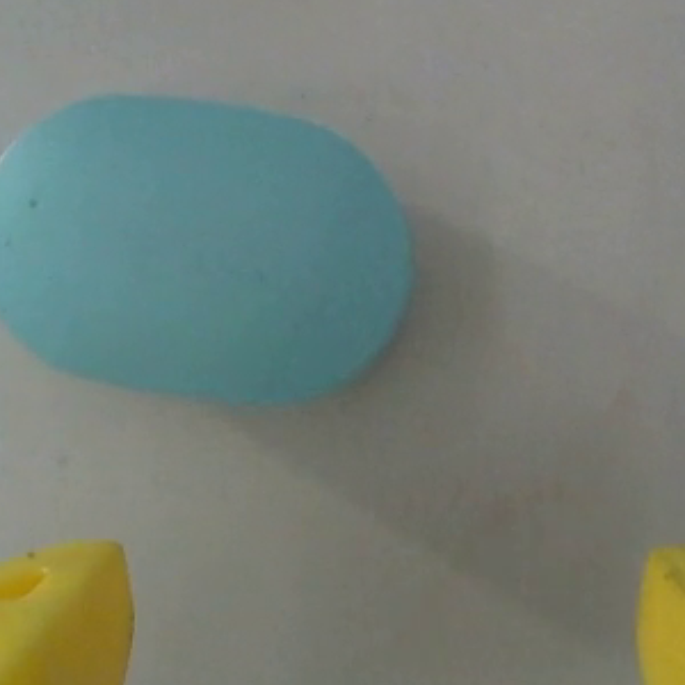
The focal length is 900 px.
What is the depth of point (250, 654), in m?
0.141
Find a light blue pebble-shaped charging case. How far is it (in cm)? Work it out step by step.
Location: (179, 247)
Endpoints: (174, 394), (216, 102)
Span in the image = sqrt((216 - 174)^2 + (394 - 102)^2) = 295 px
True span: about 4.0 cm
Depth = focal length * true span / span in the image = 900 * 4.0 / 295 = 12.2 cm
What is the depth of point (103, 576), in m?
0.086
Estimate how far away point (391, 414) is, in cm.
14.2
